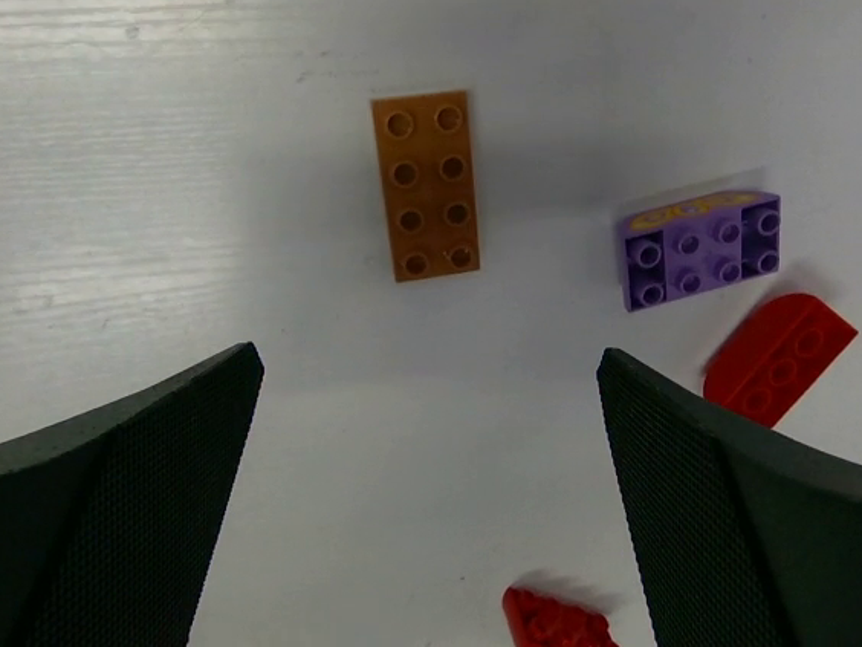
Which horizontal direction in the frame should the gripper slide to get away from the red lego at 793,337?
left

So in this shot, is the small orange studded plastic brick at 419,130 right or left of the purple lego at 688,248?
left

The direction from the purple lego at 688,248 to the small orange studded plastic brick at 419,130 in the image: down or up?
up

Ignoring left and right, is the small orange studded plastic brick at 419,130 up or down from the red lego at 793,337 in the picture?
up

